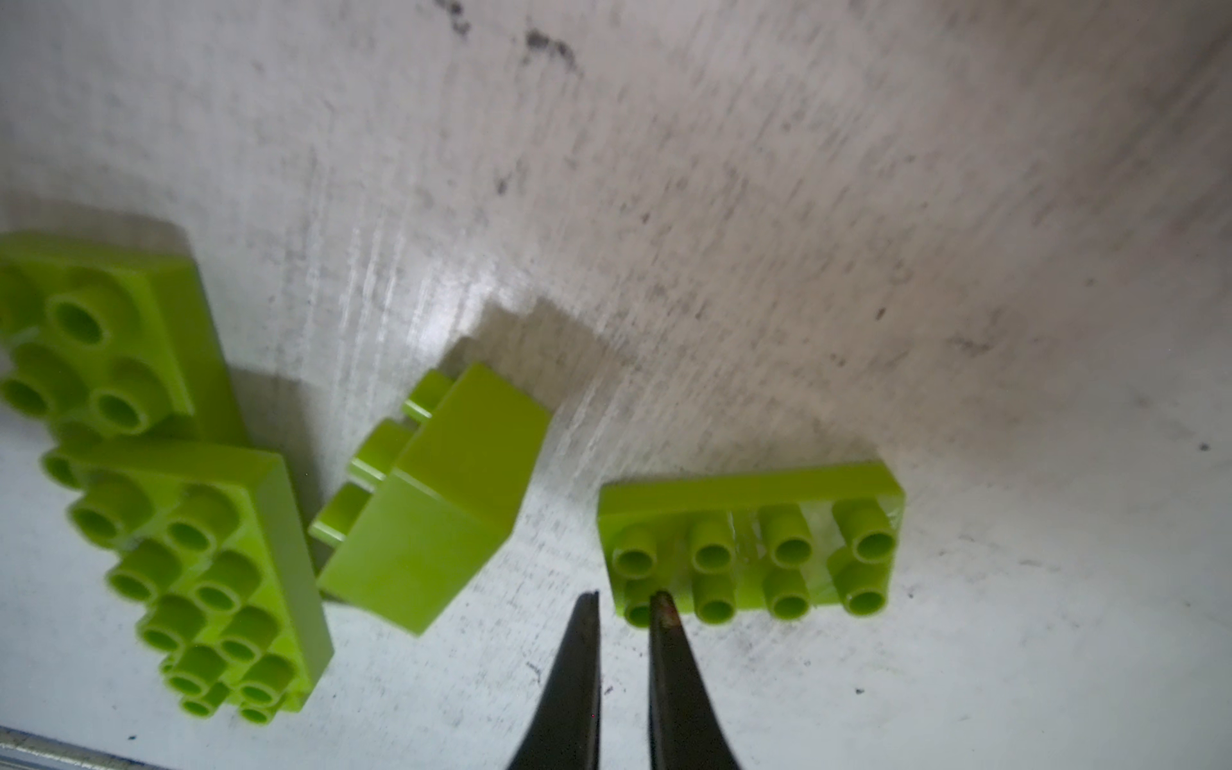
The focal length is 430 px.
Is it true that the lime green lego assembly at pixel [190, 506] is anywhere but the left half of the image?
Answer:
no
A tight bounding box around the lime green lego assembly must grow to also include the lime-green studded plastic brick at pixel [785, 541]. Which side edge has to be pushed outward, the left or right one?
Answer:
right
